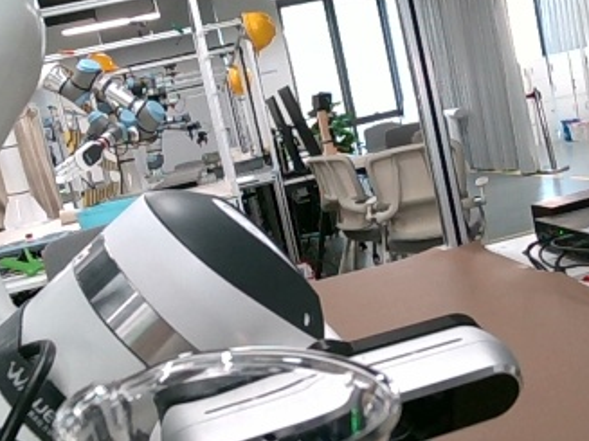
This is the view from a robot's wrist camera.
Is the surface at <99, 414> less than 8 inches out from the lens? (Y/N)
Y
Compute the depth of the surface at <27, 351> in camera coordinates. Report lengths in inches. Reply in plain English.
The camera depth at the surface at <27, 351> is 11.3 inches.
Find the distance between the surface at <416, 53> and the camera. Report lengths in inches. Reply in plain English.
The photo places the surface at <416, 53> at a depth of 52.7 inches.
